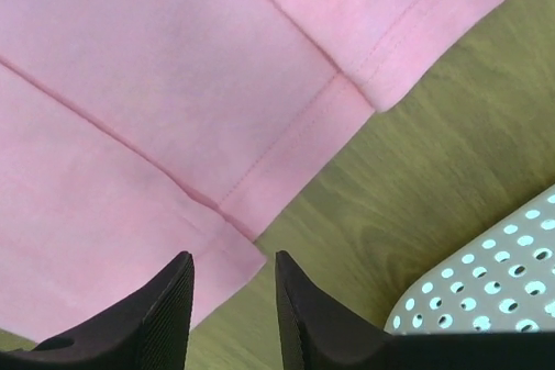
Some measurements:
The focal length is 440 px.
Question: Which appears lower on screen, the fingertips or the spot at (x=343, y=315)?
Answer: The spot at (x=343, y=315) is lower in the photo.

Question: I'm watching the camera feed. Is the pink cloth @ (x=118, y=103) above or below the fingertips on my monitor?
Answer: In the picture, the pink cloth @ (x=118, y=103) is above the fingertips.

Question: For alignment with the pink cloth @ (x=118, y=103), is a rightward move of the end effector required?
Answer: no

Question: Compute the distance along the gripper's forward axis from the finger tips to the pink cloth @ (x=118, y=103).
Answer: The pink cloth @ (x=118, y=103): 5.5 centimeters.

